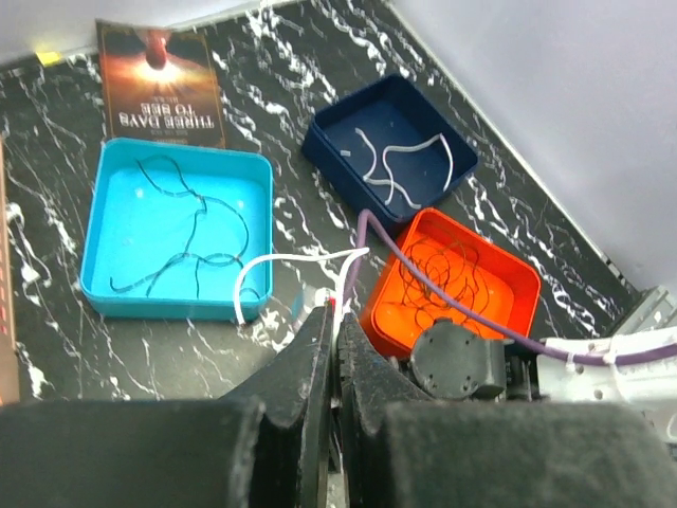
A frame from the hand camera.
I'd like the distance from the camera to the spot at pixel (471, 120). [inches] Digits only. 29.7
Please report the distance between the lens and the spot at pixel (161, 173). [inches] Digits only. 21.7
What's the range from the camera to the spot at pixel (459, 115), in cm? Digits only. 75.2
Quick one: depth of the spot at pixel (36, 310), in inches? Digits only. 18.0
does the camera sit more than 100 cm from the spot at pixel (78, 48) no
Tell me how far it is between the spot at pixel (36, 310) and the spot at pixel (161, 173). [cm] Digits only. 20.2
